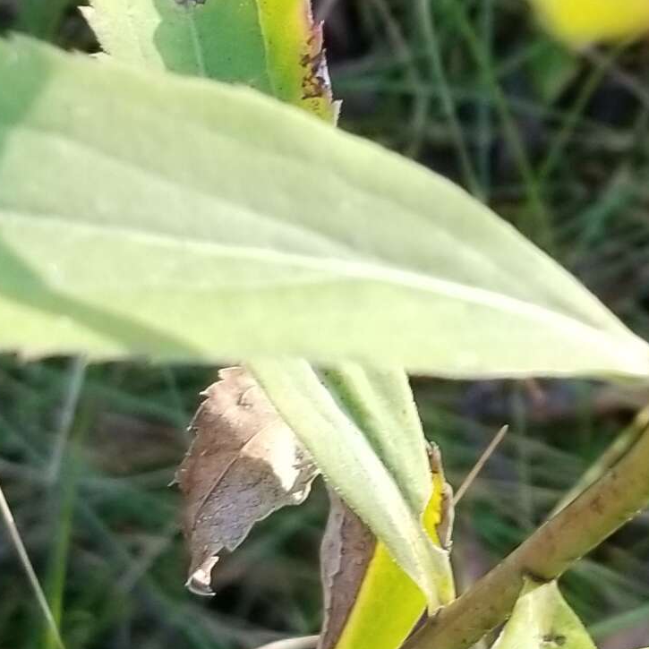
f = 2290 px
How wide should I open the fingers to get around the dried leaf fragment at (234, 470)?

about 1.4 cm

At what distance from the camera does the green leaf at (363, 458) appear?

about 23.8 cm

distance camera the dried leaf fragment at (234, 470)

about 25.9 cm

